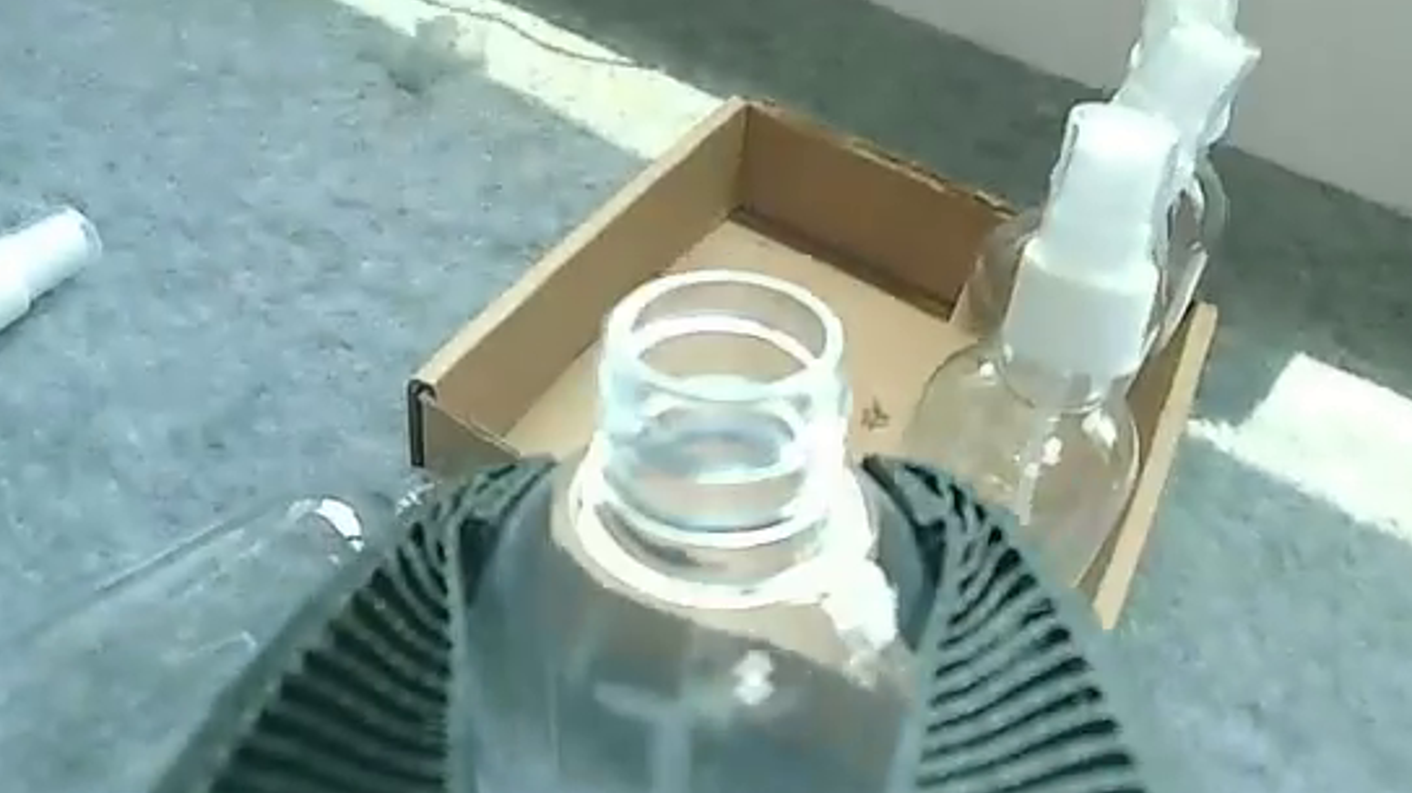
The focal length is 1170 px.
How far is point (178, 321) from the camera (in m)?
0.310
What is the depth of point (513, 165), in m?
0.383
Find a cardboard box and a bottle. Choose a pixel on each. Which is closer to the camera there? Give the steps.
Cardboard box: at (765, 191), depth ≈ 37.4 cm
Bottle: at (690, 677), depth ≈ 9.5 cm
Comparison: 9.5 < 37.4
Answer: bottle
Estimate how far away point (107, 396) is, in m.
0.289
